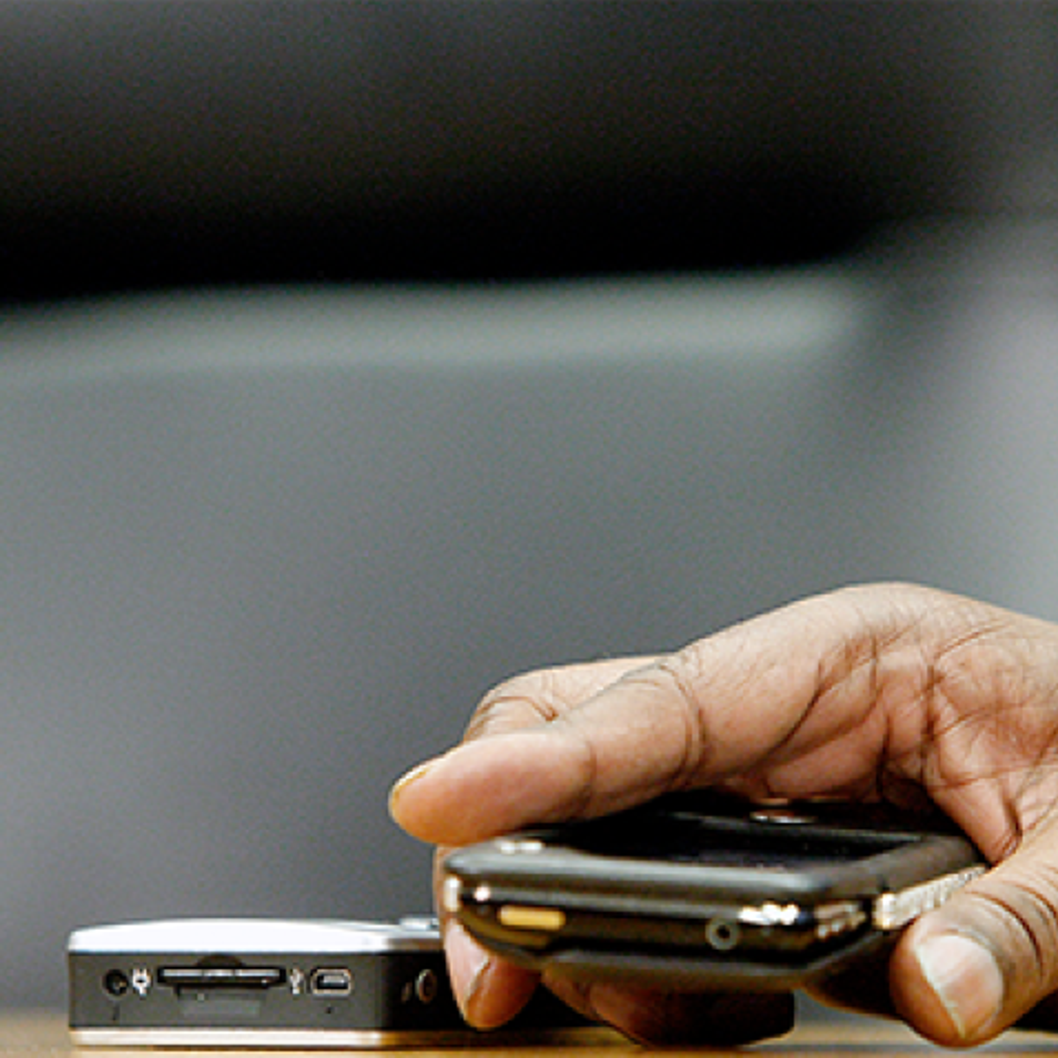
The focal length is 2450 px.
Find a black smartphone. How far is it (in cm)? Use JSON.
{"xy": [706, 892], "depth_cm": 36.6}
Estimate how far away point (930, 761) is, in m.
0.50
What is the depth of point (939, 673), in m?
0.49
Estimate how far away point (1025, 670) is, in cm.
49.3
